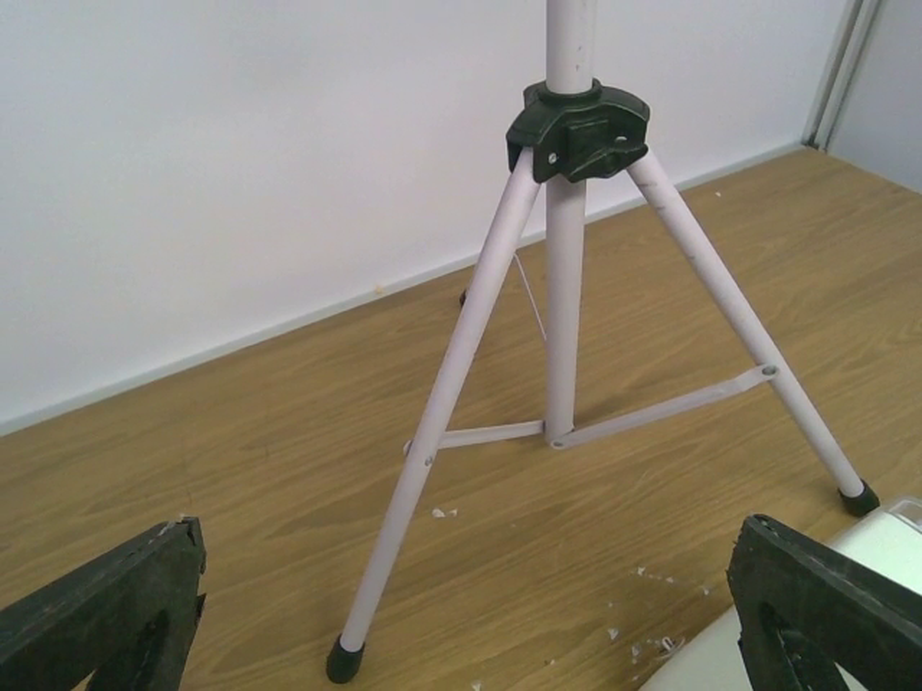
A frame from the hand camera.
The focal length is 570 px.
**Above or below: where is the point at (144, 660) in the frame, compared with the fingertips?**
below

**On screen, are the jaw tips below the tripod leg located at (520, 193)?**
yes

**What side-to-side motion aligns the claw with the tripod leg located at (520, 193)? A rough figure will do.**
right 1 in

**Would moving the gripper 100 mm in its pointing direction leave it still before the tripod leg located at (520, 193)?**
yes

